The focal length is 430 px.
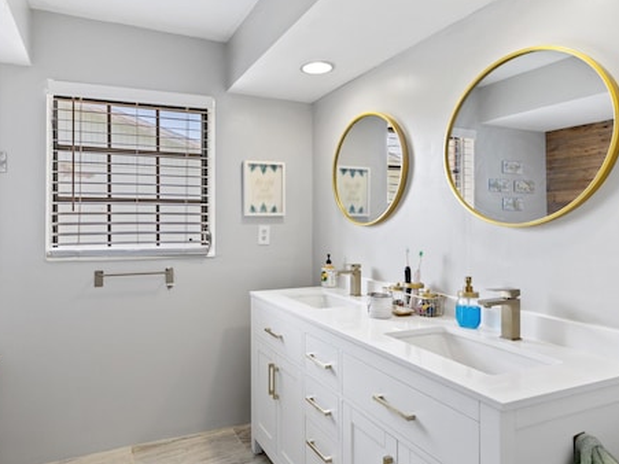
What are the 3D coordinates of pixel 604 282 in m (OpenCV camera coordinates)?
(0.83, 0.14, 1.33)

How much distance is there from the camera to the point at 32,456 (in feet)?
6.90

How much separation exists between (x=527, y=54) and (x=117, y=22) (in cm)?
199

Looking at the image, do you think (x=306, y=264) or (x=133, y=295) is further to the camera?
(x=306, y=264)

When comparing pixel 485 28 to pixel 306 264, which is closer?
pixel 485 28

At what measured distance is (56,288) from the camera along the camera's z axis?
2147 mm

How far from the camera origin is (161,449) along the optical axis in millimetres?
2317

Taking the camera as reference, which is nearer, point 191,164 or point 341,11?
point 341,11

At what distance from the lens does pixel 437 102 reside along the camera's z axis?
1.86 metres

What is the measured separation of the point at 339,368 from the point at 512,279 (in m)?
0.67

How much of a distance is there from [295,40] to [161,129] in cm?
98

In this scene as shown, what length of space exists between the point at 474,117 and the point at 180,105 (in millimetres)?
1580

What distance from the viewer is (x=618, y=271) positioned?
4.26 ft

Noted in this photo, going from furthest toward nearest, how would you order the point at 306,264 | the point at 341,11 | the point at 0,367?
the point at 306,264 → the point at 0,367 → the point at 341,11

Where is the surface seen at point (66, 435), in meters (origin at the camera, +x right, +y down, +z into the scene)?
(-1.28, 1.07, 2.17)

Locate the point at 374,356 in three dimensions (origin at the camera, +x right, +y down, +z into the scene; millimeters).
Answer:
(196, 389, 1388)

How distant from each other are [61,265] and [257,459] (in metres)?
1.45

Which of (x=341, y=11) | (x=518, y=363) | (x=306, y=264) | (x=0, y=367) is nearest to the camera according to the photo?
(x=518, y=363)

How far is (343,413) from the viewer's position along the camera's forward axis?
5.06ft

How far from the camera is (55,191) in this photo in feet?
7.02

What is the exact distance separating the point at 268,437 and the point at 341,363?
877 millimetres

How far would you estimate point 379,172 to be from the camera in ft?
7.18

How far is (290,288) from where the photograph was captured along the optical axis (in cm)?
264
